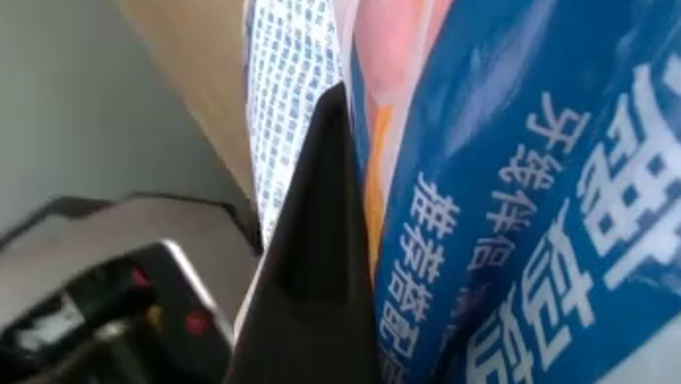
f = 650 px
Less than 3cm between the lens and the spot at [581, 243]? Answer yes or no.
no

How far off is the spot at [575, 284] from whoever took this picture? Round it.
6cm

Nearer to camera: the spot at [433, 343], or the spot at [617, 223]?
the spot at [617, 223]

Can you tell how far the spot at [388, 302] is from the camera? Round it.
8cm

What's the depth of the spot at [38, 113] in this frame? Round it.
124cm

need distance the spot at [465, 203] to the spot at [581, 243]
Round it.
1cm

